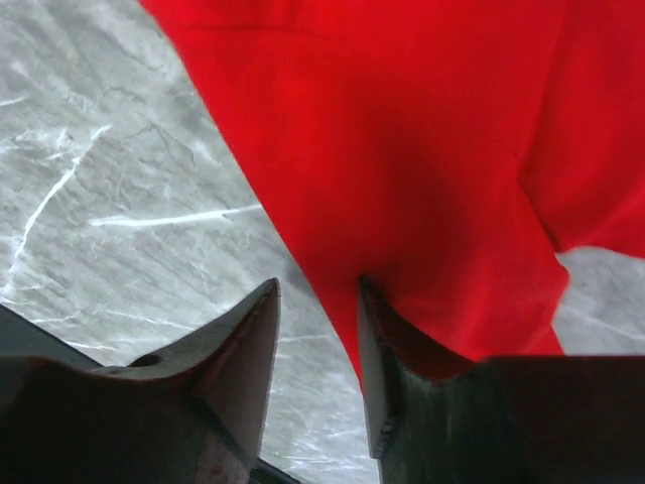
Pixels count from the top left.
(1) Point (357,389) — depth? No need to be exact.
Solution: Point (357,389) sits 21 centimeters from the camera.
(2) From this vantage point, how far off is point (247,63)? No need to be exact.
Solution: Point (247,63) is at a depth of 10 centimeters.
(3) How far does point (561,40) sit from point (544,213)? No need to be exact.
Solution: Taking depth into account, point (544,213) and point (561,40) are 5 centimeters apart.
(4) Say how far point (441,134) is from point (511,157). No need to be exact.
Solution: Point (441,134) and point (511,157) are 2 centimeters apart.
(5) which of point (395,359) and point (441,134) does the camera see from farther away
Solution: In this photo, of point (395,359) and point (441,134), the more distant one is point (441,134).
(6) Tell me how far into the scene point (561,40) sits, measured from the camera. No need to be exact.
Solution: From the viewpoint of this photo, point (561,40) is 9 centimeters away.
